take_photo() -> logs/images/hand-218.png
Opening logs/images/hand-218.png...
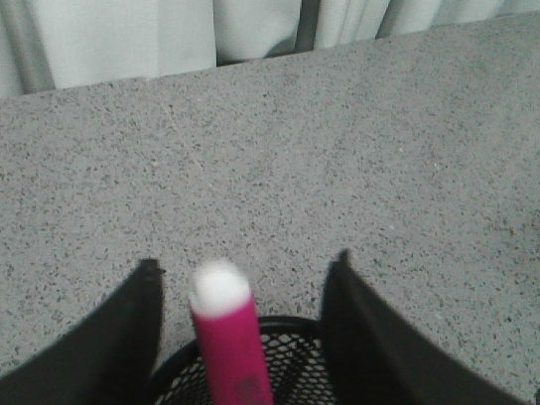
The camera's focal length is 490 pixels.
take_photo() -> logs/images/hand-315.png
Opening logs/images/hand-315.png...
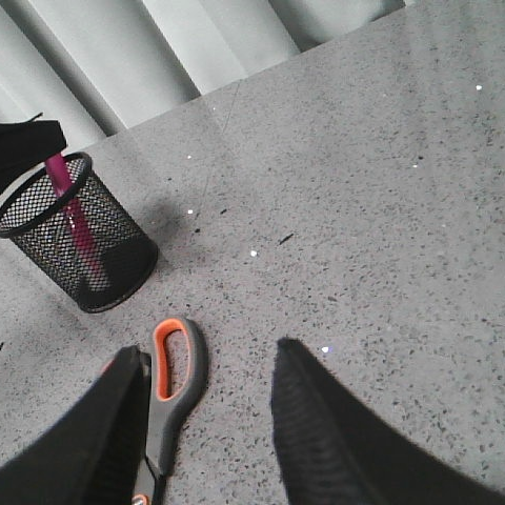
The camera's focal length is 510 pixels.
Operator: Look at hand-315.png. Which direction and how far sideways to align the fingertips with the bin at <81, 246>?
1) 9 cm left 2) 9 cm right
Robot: 1) 9 cm left
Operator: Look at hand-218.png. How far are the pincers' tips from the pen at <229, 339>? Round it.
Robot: 1 cm.
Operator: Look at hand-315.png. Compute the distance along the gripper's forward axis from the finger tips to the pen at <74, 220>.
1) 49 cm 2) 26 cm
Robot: 2) 26 cm
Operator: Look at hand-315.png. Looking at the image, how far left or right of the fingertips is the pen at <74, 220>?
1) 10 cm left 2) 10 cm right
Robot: 1) 10 cm left
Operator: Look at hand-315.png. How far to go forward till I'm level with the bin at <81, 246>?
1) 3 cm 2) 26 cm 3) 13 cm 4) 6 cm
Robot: 2) 26 cm
